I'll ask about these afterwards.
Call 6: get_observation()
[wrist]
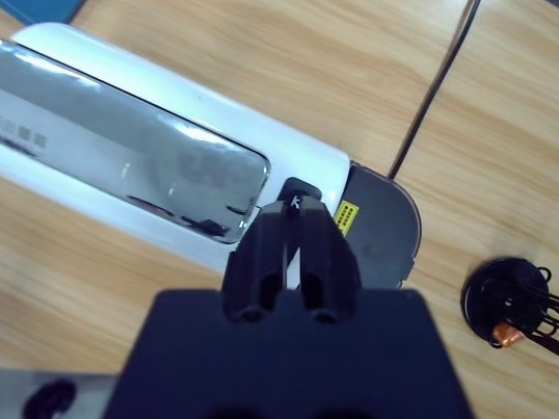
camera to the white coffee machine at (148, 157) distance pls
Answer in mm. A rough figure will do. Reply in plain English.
The depth of the white coffee machine at (148, 157) is 154 mm.
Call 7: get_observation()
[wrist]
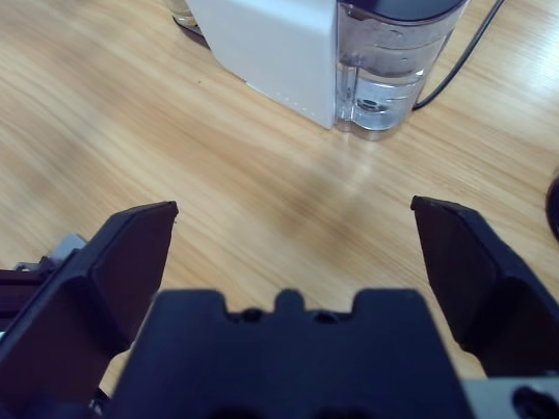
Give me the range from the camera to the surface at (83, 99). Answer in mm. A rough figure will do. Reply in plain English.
The surface at (83, 99) lies at roughly 432 mm from the camera.
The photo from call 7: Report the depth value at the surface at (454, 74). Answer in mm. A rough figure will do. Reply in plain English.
The distance from the camera to the surface at (454, 74) comes out to 348 mm.
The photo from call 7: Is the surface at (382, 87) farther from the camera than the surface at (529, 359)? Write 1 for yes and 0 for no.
1
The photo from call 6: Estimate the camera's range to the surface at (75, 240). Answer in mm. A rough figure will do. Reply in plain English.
Looking through the camera, the surface at (75, 240) is about 379 mm away.
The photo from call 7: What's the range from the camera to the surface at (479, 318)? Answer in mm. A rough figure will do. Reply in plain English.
Seen from the camera, the surface at (479, 318) lies at a depth of 81 mm.
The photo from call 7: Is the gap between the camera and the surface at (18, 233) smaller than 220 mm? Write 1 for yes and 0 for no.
0
